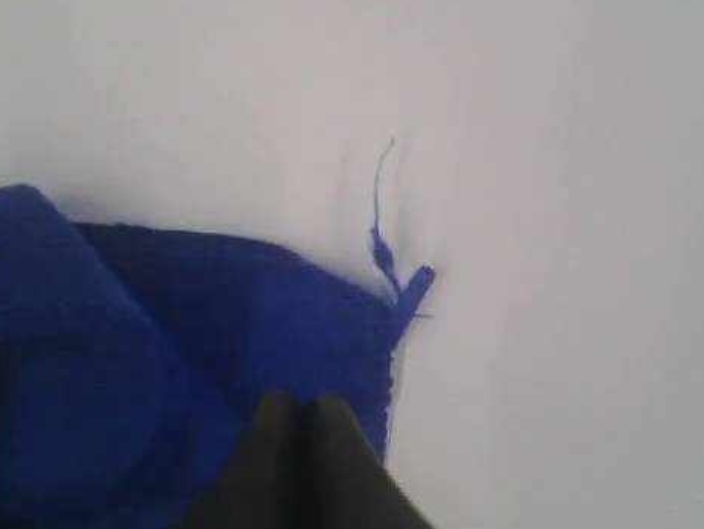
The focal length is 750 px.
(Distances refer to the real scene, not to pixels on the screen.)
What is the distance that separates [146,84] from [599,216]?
12.9 centimetres

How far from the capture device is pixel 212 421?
0.648ft

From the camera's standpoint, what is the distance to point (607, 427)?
0.21m

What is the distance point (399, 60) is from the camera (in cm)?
20.6

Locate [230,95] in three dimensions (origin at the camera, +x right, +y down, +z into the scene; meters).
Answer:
(-0.033, -0.047, 0.204)

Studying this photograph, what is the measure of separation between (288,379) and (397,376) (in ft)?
0.10

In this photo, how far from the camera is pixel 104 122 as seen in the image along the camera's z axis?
20.2cm

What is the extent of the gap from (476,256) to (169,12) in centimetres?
10.7

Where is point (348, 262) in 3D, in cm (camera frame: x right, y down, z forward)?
(-0.1, -0.1, 20.6)

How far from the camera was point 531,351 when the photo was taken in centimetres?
20.9

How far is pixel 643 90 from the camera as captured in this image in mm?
209

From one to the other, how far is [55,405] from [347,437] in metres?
0.12

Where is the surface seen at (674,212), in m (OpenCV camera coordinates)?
(0.087, -0.014, 0.210)

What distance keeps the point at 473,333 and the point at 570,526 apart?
5.8 cm

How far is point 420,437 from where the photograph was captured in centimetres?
20.8

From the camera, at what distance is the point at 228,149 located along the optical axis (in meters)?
0.20

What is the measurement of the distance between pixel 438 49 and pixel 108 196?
9.9cm

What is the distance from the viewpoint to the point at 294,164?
20.5 centimetres
